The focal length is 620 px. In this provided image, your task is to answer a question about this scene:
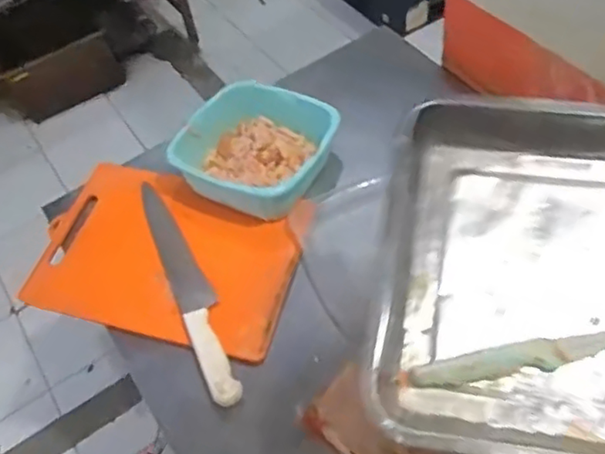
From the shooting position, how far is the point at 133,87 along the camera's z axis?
2.34 metres

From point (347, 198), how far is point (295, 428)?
331mm

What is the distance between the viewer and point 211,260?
2.700ft

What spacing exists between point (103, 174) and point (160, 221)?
145 millimetres

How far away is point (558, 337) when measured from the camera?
1.550ft

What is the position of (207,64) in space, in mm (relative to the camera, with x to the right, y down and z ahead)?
(-372, -635, 2409)

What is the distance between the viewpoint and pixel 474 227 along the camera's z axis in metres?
0.52

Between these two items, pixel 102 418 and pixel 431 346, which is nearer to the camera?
pixel 431 346

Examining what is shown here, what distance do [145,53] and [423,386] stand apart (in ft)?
7.00

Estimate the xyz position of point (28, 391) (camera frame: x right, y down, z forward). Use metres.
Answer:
(-0.748, 0.449, 1.681)

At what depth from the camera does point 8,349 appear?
177.1 centimetres

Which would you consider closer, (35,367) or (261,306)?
(261,306)

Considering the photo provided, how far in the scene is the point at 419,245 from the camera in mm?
514

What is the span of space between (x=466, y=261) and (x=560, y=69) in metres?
0.46

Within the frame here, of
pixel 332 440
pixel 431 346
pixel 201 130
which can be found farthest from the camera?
pixel 201 130

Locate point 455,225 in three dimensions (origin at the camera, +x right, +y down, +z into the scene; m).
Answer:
(0.129, -0.002, 0.519)

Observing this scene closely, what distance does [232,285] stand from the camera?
80.2 centimetres

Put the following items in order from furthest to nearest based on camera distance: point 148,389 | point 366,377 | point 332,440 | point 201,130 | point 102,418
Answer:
point 102,418
point 201,130
point 148,389
point 332,440
point 366,377

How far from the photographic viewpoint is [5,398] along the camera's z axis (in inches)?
66.26

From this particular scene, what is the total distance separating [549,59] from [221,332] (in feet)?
1.88

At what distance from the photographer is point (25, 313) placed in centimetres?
183.0

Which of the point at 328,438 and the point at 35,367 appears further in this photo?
the point at 35,367

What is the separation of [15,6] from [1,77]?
260 millimetres
